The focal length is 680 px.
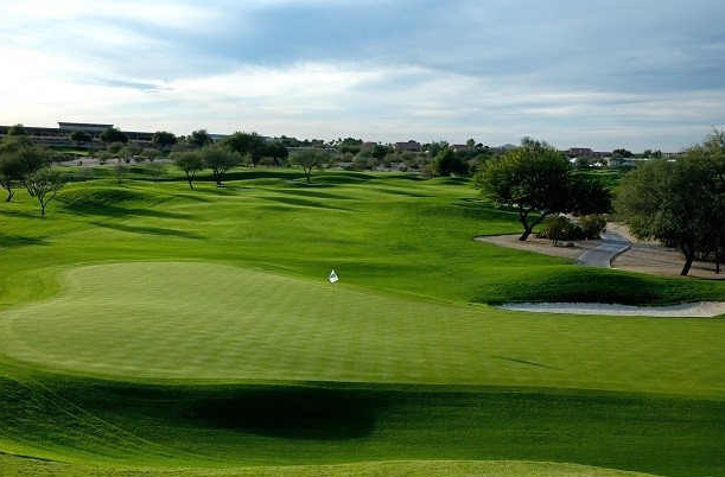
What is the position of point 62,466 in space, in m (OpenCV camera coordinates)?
(-5.71, 4.35, 12.83)

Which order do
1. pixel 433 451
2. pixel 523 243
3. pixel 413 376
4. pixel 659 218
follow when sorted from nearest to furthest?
1. pixel 433 451
2. pixel 413 376
3. pixel 659 218
4. pixel 523 243

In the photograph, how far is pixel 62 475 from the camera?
12203mm

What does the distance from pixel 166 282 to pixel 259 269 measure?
25.3ft

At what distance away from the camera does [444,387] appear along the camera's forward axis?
1881 cm

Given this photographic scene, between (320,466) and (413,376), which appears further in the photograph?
(413,376)

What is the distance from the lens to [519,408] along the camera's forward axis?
1809 cm

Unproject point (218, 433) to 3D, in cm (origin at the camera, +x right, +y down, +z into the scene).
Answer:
(-352, 479, 1659)

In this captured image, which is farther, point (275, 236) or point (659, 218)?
point (275, 236)

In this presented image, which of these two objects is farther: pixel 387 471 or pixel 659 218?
pixel 659 218

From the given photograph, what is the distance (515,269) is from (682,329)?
17.8 meters

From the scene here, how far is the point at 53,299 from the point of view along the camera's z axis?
2989 centimetres

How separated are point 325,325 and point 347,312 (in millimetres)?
3176

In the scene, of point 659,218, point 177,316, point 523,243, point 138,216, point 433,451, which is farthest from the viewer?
point 138,216

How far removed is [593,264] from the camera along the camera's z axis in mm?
55656

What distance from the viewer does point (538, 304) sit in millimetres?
37349

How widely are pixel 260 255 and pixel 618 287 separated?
2573cm

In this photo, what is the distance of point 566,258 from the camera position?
57.2 m

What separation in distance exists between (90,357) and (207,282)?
14839 mm

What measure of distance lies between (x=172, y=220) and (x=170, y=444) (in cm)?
6243

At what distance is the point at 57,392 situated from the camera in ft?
57.0

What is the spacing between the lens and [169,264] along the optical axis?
136 ft

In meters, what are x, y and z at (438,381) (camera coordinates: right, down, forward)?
(2.14, 4.04, 19.19)
